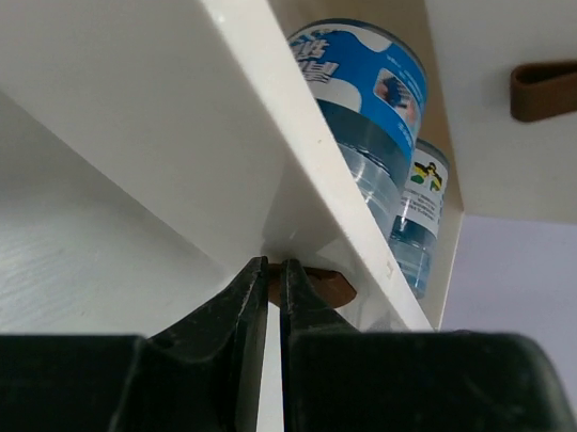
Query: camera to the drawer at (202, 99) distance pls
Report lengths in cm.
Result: roughly 8.3 centimeters
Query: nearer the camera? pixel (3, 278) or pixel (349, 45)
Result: pixel (349, 45)
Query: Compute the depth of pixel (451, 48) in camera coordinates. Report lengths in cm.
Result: roughly 19.7 centimeters
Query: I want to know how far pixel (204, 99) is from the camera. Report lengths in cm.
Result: roughly 8.3 centimeters
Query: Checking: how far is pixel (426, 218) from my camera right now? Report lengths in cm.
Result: roughly 21.0 centimeters
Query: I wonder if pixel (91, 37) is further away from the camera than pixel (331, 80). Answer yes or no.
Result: no
